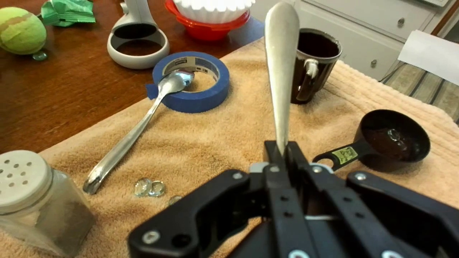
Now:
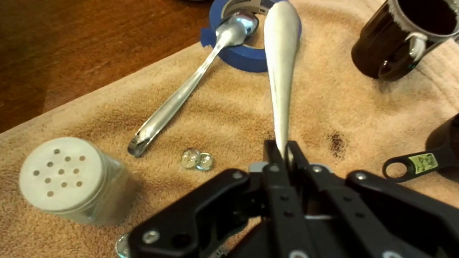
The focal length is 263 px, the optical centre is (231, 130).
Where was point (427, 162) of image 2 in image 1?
[348, 154]
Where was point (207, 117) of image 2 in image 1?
[157, 152]
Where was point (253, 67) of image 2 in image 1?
[194, 107]
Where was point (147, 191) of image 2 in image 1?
[102, 222]
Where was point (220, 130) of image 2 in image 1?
[169, 161]
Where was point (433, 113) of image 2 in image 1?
[352, 122]
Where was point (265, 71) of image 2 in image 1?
[206, 110]
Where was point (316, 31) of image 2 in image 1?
[245, 77]
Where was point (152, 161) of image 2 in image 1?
[106, 196]
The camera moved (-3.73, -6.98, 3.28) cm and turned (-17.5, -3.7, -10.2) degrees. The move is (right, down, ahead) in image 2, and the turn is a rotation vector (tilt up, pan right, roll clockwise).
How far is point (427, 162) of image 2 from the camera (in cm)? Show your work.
Match in image 1: (348, 154)
Lens distortion: small
With the camera's turn undone = (348, 154) rotated by (17.5, 3.7, 10.2) degrees = (371, 96)
Shift in y = 96 - 162 = -66 px
Pixels from centre = 96 - 130 = -34 px
Depth = (focal length * move down - pixels from centre * move ahead) / shift = (263 * (-6.98) - (-34) * 3.28) / (-66) = (-1835.74 - (-111.52)) / (-66) = -1724.22 / (-66) = 26.1 cm
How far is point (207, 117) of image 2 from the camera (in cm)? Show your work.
Match in image 1: (157, 152)
Lens distortion: small
With the camera's turn undone = (157, 152) rotated by (17.5, 3.7, 10.2) degrees = (178, 59)
Shift in y = 59 - 117 = -58 px
Pixels from centre = 59 - 130 = -71 px
Depth = (focal length * move down - pixels from centre * move ahead) / shift = (263 * (-6.98) - (-71) * 3.28) / (-58) = (-1835.74 - (-232.88)) / (-58) = -1602.86 / (-58) = 27.6 cm
